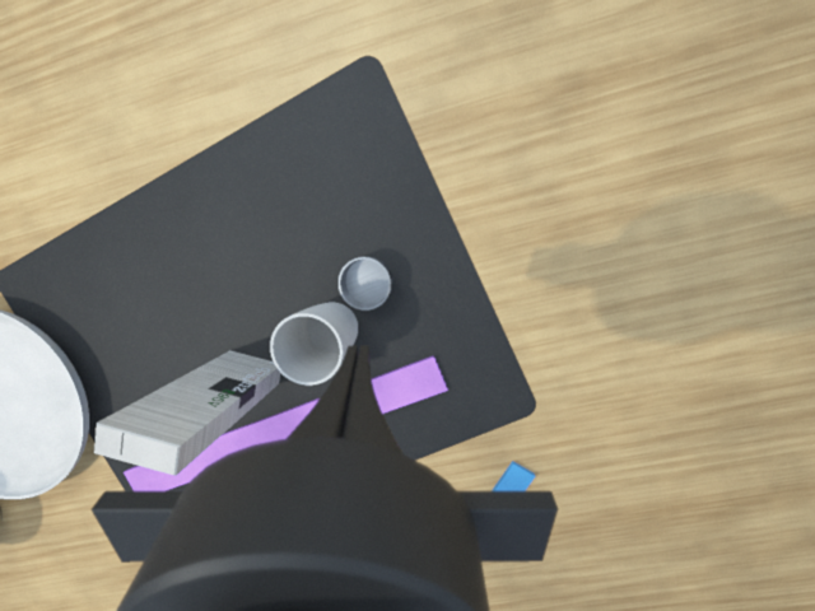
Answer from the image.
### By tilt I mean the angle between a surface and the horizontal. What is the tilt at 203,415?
90 deg

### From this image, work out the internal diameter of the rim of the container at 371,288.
3.4 centimeters

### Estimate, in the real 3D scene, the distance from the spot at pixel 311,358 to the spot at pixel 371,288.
6.5 centimeters

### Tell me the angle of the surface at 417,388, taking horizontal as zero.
0 deg

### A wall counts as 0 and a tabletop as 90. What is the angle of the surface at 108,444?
90 deg

